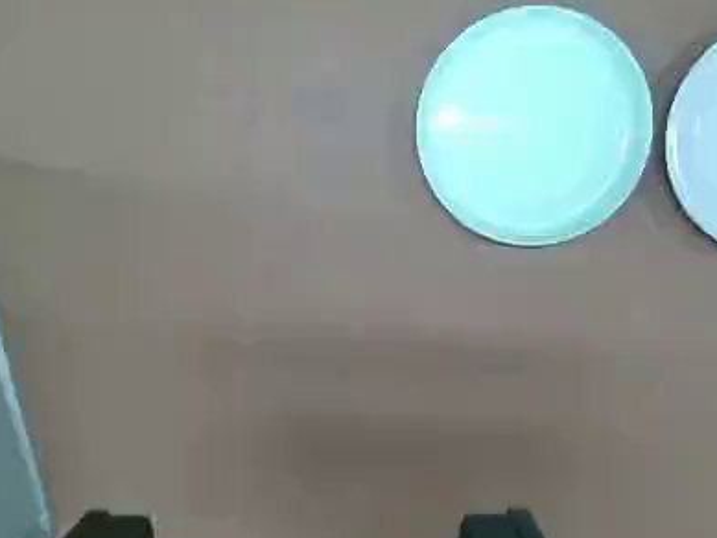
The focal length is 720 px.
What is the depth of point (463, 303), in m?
0.597
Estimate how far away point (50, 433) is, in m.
0.629
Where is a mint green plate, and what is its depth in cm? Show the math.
Location: (537, 107)
Endpoints: (534, 6), (534, 245)
Apparent size = 245 - 6 = 239 px
True size: about 18.8 cm
Depth = focal length * true size / apparent size = 720 * 18.8 / 239 = 56.6 cm
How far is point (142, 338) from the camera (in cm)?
61.4
